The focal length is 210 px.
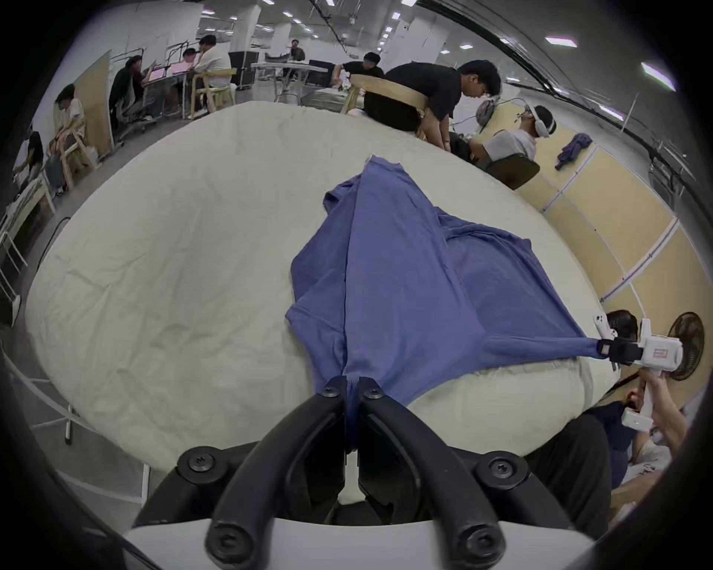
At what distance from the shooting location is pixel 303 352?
16.8 centimetres

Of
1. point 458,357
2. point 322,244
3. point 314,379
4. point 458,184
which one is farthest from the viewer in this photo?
point 458,184

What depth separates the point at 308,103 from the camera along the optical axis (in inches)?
52.21

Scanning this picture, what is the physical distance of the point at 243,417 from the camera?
0.410 feet

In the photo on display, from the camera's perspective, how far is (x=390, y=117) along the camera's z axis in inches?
38.95

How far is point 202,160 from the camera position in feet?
0.906

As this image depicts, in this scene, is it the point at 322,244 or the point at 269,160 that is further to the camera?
the point at 269,160

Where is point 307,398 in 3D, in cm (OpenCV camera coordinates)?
(-3.9, 8.8, 14.9)

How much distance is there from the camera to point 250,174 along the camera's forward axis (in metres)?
0.282

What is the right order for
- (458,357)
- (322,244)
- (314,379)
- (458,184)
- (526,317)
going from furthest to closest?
(458,184) > (526,317) > (322,244) > (458,357) > (314,379)

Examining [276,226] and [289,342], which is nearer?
[289,342]

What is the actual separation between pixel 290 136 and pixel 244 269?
16.14 inches

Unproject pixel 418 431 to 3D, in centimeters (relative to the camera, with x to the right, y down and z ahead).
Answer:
(2.2, 5.2, 6.2)

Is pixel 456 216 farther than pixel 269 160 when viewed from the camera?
Yes

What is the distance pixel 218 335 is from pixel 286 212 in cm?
17.2

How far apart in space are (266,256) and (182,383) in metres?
0.148

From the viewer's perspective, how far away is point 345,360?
0.513 ft

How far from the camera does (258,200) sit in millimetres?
252

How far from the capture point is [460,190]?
510mm

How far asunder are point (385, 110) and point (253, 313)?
1318 millimetres

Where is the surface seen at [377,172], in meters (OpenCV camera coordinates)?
(0.039, -0.214, 0.357)

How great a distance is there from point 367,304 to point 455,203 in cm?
38.9

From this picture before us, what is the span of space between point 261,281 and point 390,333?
13.0 cm
